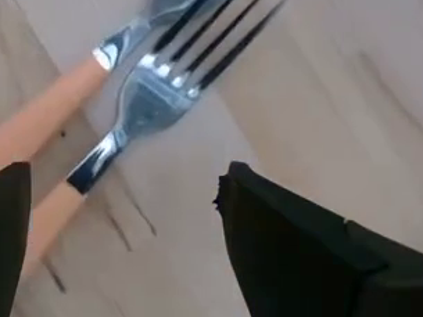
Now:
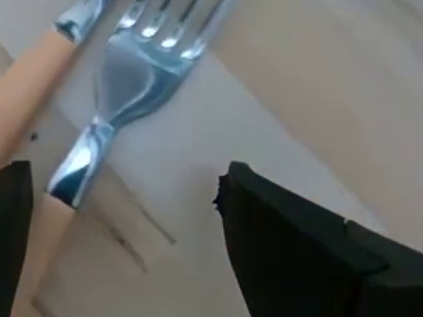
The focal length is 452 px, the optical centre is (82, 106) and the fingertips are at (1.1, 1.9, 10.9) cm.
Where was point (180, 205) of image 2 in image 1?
[165, 206]
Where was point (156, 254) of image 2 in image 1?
[140, 239]
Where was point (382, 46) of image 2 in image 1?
[352, 111]
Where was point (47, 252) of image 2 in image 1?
[57, 227]
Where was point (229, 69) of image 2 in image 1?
[224, 110]
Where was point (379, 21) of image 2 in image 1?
[356, 90]
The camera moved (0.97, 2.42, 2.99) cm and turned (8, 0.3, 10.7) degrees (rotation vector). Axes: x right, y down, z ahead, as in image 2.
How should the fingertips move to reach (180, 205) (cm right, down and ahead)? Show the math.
Match in image 1: (165, 206)
Lens distortion: small
With the camera's turn undone = (165, 206) rotated by (-8, -0.3, -10.7) degrees = (190, 256)
Parallax in y = 256 - 205 = 51 px
Pixels from centre = 256 - 106 = 150 px
Depth = (focal length × move down - pixels from centre × move ahead) / parallax = (452 × 2.42 - 150 × 2.99) / 51 = (1093.84 - 448.5) / 51 = 645.34 / 51 = 12.7 cm
Right of the camera = (x - centre x) × depth / focal length = (180 - 82) × 12.7 / 452 = 2.8 cm
Down from the camera = (y - centre y) × depth / focal length = (205 - 106) × 12.7 / 452 = 2.8 cm
From the fingertips = (right, down, depth) - fingertips = (2.8, 2.8, 12.7) - (1.1, 1.9, 10.9) = (1.7, 0.9, 1.8) cm
Between the fingers? maybe
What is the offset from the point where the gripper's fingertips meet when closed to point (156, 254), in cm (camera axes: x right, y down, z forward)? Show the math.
Match in image 1: (140, 239)
Lens distortion: small
With the camera's turn undone = (140, 239) rotated by (-8, -0.3, -10.7) degrees = (171, 297)
Parallax in y = 297 - 254 = 43 px
Pixels from centre = 297 - 106 = 191 px
Depth = (focal length × move down - pixels from centre × move ahead) / parallax = (452 × 2.42 - 191 × 2.99) / 43 = (1093.84 - 571.09) / 43 = 522.75 / 43 = 12.2 cm
Right of the camera = (x - centre x) × depth / focal length = (156 - 82) × 12.2 / 452 = 2.0 cm
Down from the camera = (y - centre y) × depth / focal length = (254 - 106) × 12.2 / 452 = 4.0 cm
From the fingertips = (right, down, depth) - fingertips = (2.0, 4.0, 12.2) - (1.1, 1.9, 10.9) = (0.9, 2.1, 1.3) cm
Between the fingers? no
